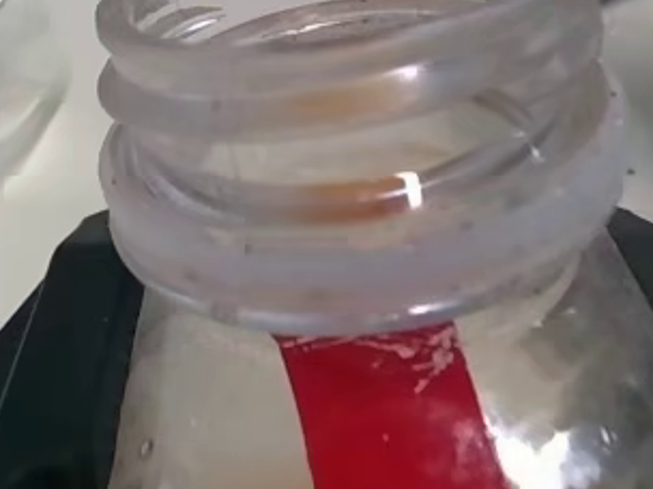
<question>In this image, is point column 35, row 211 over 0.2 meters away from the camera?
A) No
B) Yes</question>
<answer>B)</answer>
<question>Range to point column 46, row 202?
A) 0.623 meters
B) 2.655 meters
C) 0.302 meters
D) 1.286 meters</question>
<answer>C)</answer>
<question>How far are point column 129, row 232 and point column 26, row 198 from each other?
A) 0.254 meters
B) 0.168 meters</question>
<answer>A)</answer>
